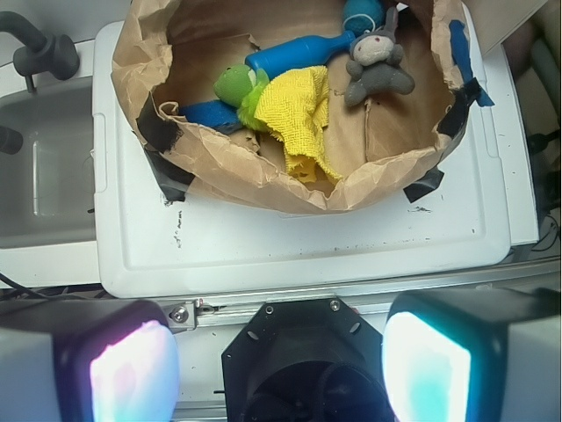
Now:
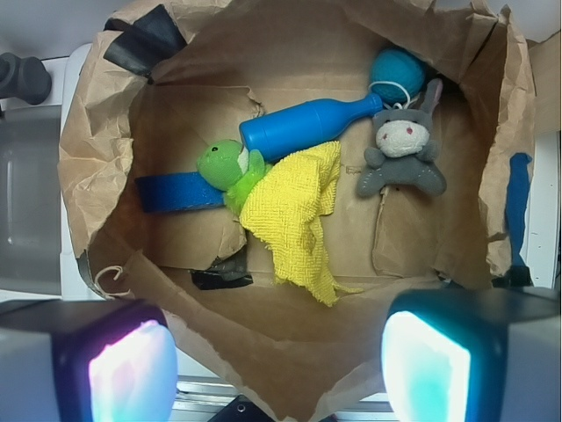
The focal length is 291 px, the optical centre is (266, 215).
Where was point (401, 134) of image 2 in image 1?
[371, 43]
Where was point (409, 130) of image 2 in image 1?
[377, 39]
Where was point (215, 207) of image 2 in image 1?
[230, 128]
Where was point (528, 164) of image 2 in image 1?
[463, 29]
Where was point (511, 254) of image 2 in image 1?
[461, 76]
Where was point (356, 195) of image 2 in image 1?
[345, 110]
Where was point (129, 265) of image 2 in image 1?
[170, 145]
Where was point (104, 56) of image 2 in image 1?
out of view
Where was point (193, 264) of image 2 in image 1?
hidden
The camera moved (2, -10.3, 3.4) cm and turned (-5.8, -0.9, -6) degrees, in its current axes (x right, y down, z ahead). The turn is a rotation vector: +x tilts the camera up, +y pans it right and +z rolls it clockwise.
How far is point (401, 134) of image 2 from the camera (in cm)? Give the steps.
In image 1: (371, 43)
Lens distortion: too large to triangulate
Depth ≈ 18.1 cm
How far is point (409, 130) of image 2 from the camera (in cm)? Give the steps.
In image 1: (377, 39)
Lens distortion: too large to triangulate
Depth ≈ 18.0 cm
